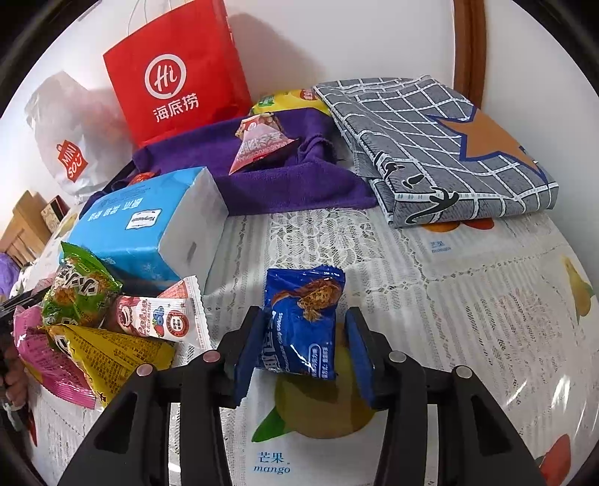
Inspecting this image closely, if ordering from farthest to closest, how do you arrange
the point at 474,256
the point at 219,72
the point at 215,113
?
the point at 215,113, the point at 219,72, the point at 474,256

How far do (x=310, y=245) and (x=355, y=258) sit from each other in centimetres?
3.4

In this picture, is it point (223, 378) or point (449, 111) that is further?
point (449, 111)

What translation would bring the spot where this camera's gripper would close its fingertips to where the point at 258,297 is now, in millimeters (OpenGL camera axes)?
(-30, 10, -13)

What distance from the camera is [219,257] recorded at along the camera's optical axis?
0.554 feet

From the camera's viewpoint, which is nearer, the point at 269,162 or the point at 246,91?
the point at 269,162

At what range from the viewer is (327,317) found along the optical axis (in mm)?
102

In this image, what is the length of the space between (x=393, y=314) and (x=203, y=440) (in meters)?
0.115

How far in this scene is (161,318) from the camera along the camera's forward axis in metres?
0.106

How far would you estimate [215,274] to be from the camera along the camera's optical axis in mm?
158

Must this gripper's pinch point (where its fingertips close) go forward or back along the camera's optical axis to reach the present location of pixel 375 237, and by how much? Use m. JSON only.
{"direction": "forward", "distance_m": 0.033}

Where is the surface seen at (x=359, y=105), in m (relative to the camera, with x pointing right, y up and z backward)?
(0.078, 0.211, -0.270)

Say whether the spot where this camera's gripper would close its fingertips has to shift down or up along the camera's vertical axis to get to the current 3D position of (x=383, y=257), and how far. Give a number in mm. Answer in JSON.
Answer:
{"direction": "up", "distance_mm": 35}

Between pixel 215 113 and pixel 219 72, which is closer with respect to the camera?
pixel 219 72

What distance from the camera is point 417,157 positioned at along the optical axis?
0.171 metres

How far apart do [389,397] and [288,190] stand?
0.159m

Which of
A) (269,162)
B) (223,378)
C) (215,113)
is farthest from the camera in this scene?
(215,113)

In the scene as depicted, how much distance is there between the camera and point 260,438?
8.3cm

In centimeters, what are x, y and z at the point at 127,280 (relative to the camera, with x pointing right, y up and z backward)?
(-12.3, -1.8, -12.5)

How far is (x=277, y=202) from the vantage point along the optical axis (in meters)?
0.186

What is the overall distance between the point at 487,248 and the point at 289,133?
280 millimetres

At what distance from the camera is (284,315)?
0.343 feet

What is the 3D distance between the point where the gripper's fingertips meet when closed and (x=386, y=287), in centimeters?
5.3

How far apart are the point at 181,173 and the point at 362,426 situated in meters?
0.197

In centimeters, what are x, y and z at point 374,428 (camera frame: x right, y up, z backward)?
(3.3, -8.1, -8.1)

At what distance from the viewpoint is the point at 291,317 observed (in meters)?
0.103

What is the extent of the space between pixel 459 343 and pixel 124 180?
45.3 cm
